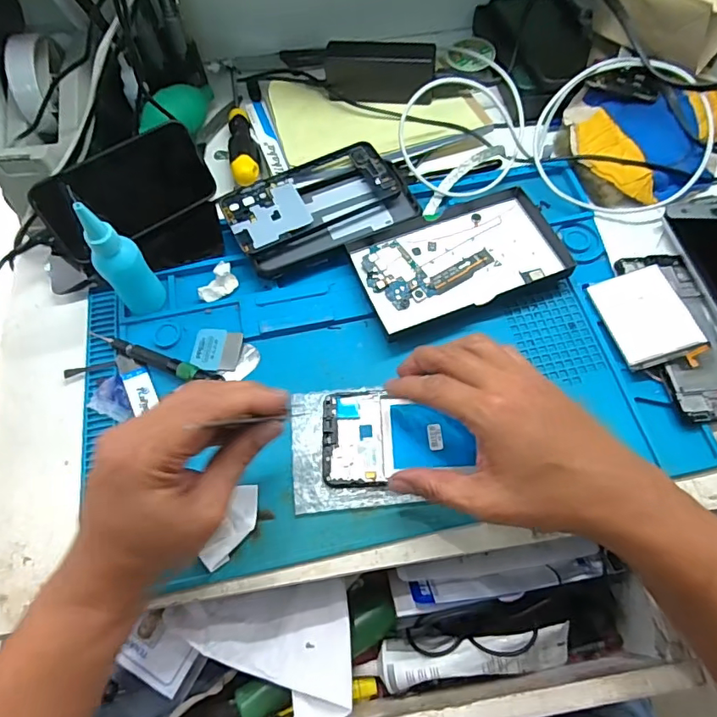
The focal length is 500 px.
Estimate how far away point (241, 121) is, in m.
0.529
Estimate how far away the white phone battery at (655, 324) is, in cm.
41.6
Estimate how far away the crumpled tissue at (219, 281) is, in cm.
45.0
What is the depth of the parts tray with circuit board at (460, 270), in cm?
45.0
